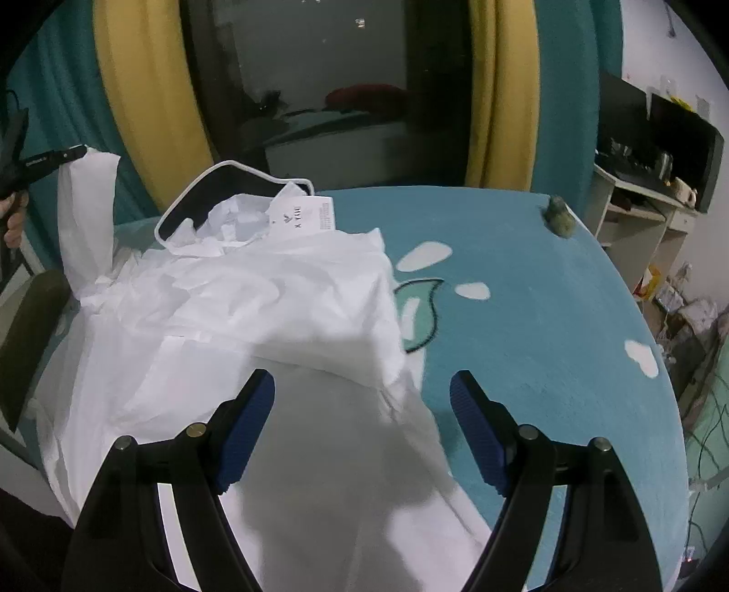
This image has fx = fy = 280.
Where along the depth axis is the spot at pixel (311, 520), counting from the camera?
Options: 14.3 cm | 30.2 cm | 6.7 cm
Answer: 14.3 cm
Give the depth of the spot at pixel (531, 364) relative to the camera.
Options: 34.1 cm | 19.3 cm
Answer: 19.3 cm
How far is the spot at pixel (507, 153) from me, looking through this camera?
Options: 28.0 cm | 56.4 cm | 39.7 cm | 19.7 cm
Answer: 56.4 cm
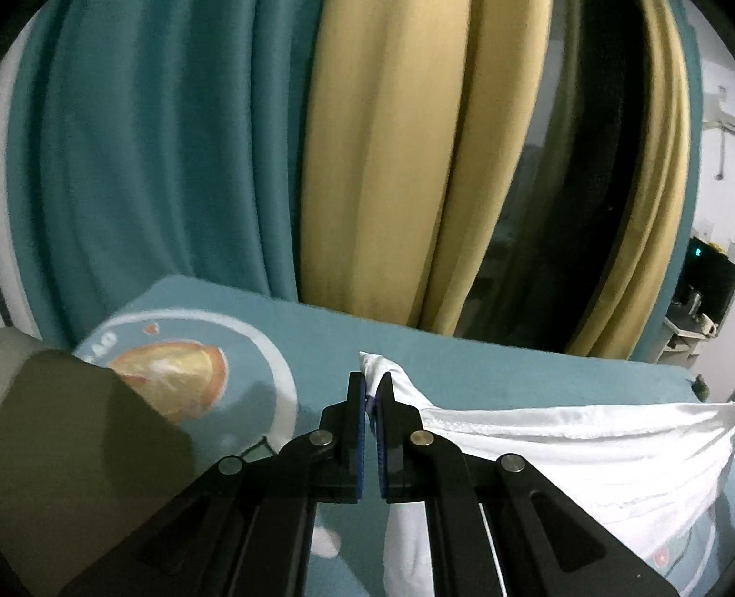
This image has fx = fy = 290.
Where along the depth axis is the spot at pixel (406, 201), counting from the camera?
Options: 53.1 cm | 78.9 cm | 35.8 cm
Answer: 35.8 cm
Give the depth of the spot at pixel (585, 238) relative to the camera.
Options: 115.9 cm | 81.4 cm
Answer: 81.4 cm
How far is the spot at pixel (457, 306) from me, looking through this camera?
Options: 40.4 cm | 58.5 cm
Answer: 40.4 cm
